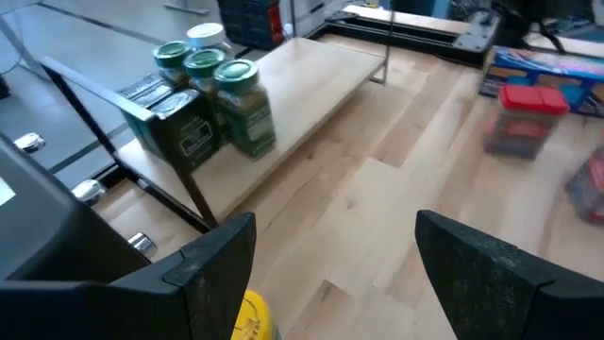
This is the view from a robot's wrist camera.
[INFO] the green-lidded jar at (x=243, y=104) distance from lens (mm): 315
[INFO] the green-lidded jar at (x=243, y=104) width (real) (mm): 51
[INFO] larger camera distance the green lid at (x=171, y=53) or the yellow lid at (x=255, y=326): green lid
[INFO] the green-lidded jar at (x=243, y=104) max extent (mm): 112
